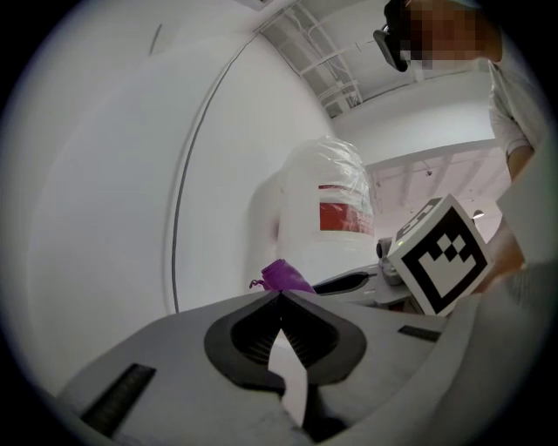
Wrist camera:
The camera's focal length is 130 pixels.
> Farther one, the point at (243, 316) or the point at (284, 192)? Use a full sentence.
Out of the point at (243, 316) and the point at (284, 192), the one further from the camera is the point at (284, 192).
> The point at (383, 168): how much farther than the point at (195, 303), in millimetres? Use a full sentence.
Along the optical axis, the point at (383, 168) is offset behind the point at (195, 303) by 1227 mm.
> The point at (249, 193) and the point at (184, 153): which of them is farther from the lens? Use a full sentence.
Given the point at (249, 193) and the point at (184, 153), the farther one from the lens is the point at (249, 193).
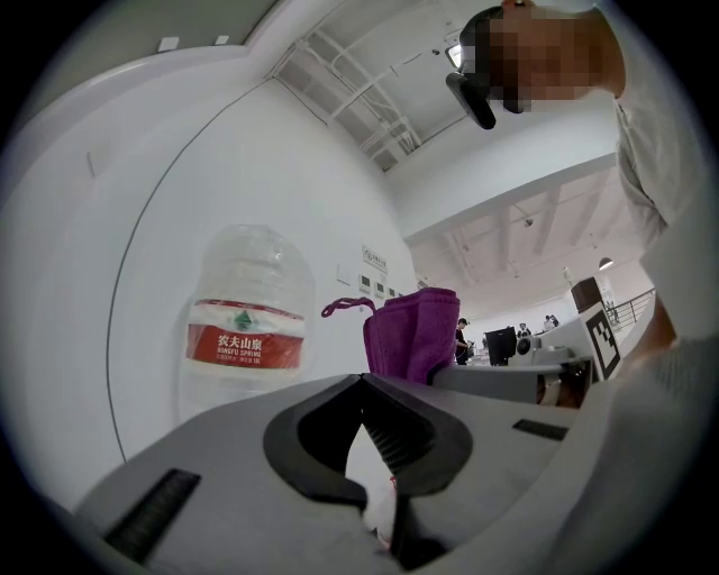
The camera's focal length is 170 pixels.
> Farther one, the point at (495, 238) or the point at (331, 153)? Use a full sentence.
Out of the point at (495, 238) and the point at (331, 153), the one further from the camera is the point at (495, 238).
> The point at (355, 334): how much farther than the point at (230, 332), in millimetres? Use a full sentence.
Along the optical axis, the point at (355, 334) is offset behind the point at (230, 332) by 541 mm.
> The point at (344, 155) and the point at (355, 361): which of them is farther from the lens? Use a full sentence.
Given the point at (344, 155) and the point at (355, 361), the farther one from the lens is the point at (344, 155).
